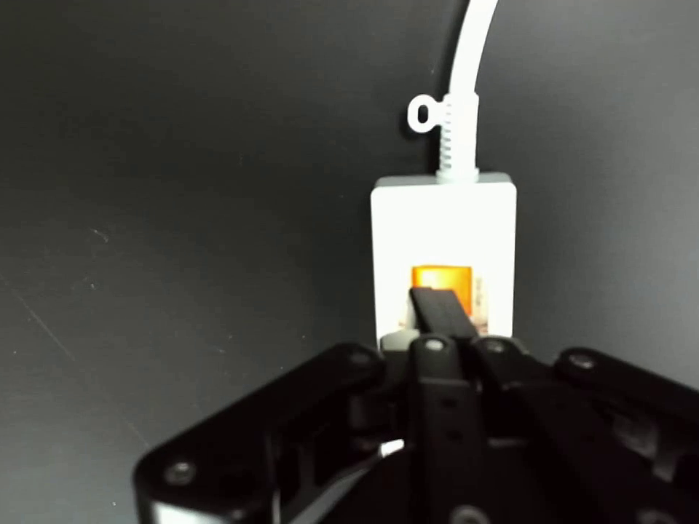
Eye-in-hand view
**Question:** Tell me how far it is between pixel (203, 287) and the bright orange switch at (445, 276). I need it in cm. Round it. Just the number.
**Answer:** 12

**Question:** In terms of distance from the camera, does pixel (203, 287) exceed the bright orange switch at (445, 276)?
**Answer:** Yes

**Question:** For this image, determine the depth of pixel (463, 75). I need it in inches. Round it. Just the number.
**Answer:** 8

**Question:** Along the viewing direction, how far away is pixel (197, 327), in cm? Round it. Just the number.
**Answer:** 26

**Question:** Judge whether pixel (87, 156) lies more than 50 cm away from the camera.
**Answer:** No

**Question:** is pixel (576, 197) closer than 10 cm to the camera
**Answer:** No

